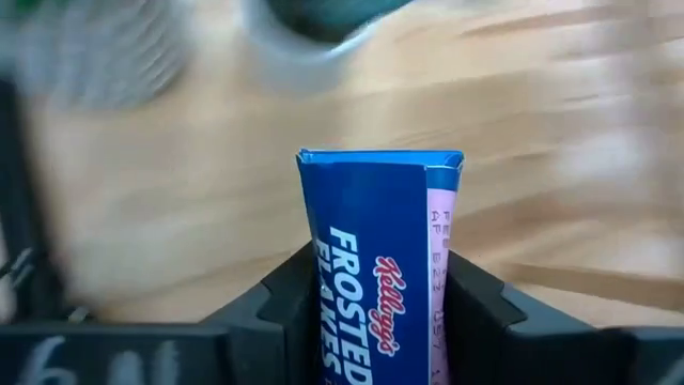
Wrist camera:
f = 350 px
Which of the spot at (92, 76) or the blue cereal box at (373, 257) is the shorter distance from the camera?
Answer: the blue cereal box at (373, 257)
Report the depth value at the spot at (72, 137). A rough figure will do. Spell it out.
Answer: twenty-five centimetres
Quick one: depth of the spot at (353, 134)? A rough figure will do. Spell it out.
Answer: thirty-one centimetres
So how far away from us is the spot at (438, 280) in this picture? A rough figure will do. Spell it out.
Answer: seven centimetres
Where along the depth axis is the spot at (444, 105), counting from the camera? A rough figure will do. Spell it out.
Answer: thirty-four centimetres
If I'm looking through this camera, how far away is the spot at (586, 293)? A rough figure will do. Spell it out.
Answer: thirty-six centimetres
Q: distance between the spot at (353, 134) and the blue cereal box at (373, 257)? A rough figure will do. Spell it out.
Answer: twenty-five centimetres
How far is the spot at (613, 187) from where the picture was taken? A rough figure will do. Spell it out.
Answer: thirty-eight centimetres
